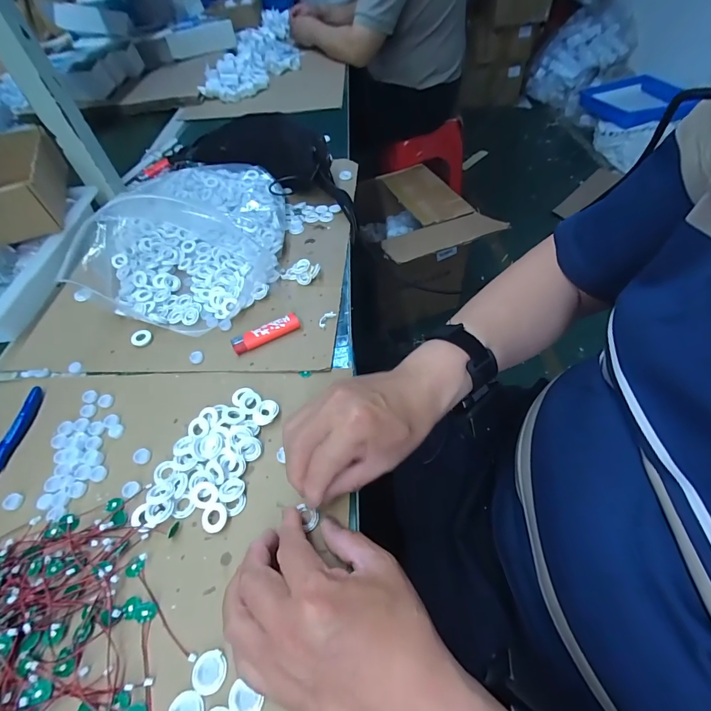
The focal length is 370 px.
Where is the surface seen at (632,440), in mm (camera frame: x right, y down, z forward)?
(188, 58, 250)

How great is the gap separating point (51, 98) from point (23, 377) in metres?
0.406

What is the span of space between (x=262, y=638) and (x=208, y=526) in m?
0.110

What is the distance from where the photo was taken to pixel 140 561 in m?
0.298

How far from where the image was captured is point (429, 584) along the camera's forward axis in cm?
38.5

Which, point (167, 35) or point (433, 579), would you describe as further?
point (167, 35)

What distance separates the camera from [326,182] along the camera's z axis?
1.888 feet

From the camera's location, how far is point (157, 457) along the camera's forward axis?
0.355 m

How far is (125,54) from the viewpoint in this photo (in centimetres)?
104.8

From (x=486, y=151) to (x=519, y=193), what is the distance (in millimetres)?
475

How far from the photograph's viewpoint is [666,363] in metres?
0.238

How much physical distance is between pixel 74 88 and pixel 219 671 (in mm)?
1296

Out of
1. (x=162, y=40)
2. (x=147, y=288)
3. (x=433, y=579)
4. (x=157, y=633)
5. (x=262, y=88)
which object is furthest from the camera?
(x=162, y=40)

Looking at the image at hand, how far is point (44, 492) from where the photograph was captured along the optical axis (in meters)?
0.338

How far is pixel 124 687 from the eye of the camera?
0.248 meters

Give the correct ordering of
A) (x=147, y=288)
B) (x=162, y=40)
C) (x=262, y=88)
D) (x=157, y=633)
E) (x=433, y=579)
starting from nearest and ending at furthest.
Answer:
(x=157, y=633) < (x=433, y=579) < (x=147, y=288) < (x=262, y=88) < (x=162, y=40)

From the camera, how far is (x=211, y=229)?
22.01 inches

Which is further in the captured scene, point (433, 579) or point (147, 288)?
point (147, 288)

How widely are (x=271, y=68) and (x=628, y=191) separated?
1.108 metres

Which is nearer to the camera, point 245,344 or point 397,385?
point 397,385

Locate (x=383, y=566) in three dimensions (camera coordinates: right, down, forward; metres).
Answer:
(0.019, 0.145, 0.253)

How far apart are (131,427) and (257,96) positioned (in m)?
0.985

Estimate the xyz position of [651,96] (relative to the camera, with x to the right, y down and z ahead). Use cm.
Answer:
(154.0, -134.8, 191.1)
